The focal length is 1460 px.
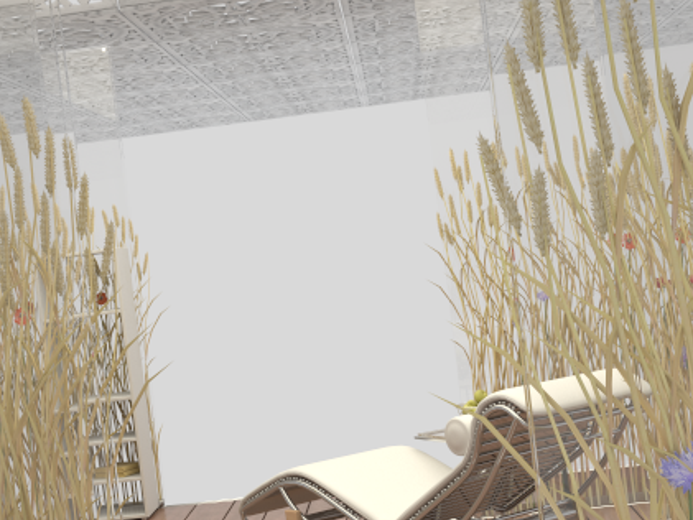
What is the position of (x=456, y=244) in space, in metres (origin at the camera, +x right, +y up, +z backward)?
(0.50, 0.07, -6.79)

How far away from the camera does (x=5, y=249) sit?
3.08 meters

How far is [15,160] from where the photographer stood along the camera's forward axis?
3.08m

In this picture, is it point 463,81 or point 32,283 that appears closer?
point 32,283

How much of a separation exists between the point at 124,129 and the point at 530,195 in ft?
43.1

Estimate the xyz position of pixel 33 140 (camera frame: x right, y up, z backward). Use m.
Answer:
(-0.66, 0.25, -3.07)

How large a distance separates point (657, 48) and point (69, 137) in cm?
165

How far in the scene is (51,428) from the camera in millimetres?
3078

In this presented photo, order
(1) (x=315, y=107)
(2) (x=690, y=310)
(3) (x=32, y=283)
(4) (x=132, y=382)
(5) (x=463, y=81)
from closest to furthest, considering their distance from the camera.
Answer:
(2) (x=690, y=310) < (3) (x=32, y=283) < (5) (x=463, y=81) < (4) (x=132, y=382) < (1) (x=315, y=107)

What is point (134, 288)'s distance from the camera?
26.6 ft

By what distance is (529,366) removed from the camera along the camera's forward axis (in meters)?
1.79

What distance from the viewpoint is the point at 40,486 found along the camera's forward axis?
3.08m

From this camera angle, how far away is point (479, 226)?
678 cm

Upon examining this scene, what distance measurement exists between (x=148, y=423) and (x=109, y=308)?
2.24ft

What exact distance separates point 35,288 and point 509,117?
156 centimetres

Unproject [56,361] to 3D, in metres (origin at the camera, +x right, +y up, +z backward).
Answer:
(-0.62, -0.22, -3.08)

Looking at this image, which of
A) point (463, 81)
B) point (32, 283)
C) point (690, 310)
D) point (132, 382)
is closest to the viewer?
point (690, 310)

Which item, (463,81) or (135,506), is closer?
(463,81)

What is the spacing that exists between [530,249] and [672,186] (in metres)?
0.18

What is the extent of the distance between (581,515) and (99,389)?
62.3 inches

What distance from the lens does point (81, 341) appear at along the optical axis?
3.07m

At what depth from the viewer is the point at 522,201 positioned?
1.79 metres

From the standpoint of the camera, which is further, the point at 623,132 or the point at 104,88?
the point at 104,88
